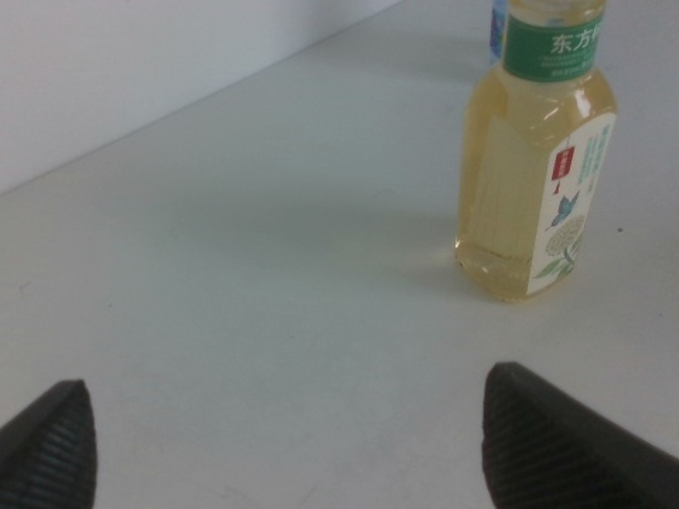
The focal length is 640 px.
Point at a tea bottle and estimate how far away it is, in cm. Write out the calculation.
Position in the image: (535, 161)
Edges: (464, 127), (603, 162)
Span in pixels = √((603 - 464)² + (162 - 127)²) = 143 px
Physical span ≈ 6.8 cm
Distance = focal length × physical span / span in pixels = 640 × 6.8 / 143 = 30.4 cm
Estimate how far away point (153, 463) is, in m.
0.36
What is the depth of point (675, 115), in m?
0.47
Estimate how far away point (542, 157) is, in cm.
29.7
